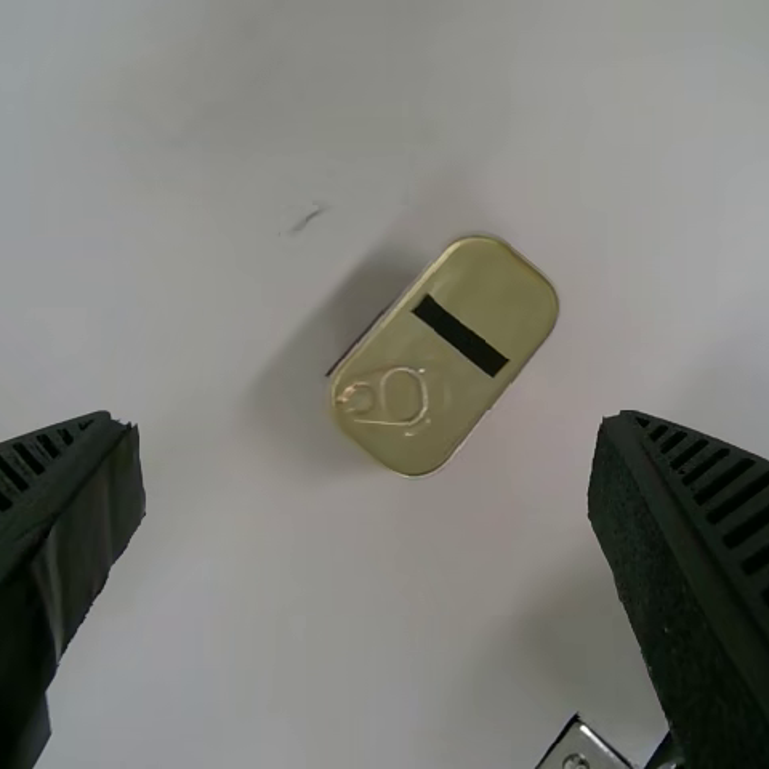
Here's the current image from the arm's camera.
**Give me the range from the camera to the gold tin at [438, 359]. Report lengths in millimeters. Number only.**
237

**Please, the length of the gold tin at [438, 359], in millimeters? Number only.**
98

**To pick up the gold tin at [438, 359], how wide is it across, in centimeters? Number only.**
5.4

